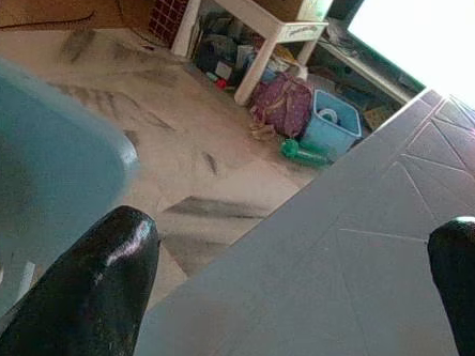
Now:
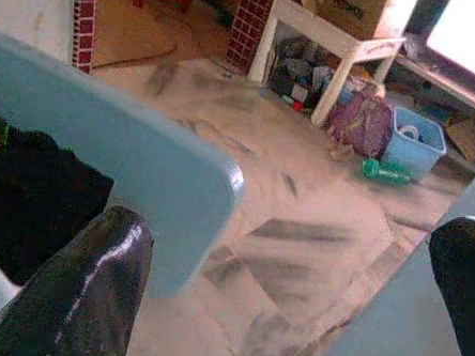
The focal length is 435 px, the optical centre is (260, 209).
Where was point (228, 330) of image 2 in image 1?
hidden
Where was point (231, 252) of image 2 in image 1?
hidden
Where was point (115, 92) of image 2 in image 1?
[1, 59]
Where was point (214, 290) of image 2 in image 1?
hidden
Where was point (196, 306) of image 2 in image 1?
hidden
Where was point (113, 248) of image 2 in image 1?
on the gripper
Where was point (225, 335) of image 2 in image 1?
hidden
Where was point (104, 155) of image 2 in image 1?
out of view
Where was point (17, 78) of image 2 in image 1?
out of view
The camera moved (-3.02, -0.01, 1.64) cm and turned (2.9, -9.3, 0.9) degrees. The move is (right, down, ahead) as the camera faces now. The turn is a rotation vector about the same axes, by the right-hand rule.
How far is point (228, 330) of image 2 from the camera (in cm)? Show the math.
In image 1: hidden, so can't triangulate
Depth by eye ≈ 97.2 cm
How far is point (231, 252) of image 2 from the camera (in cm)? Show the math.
In image 1: hidden, so can't triangulate
Depth by eye ≈ 113.3 cm
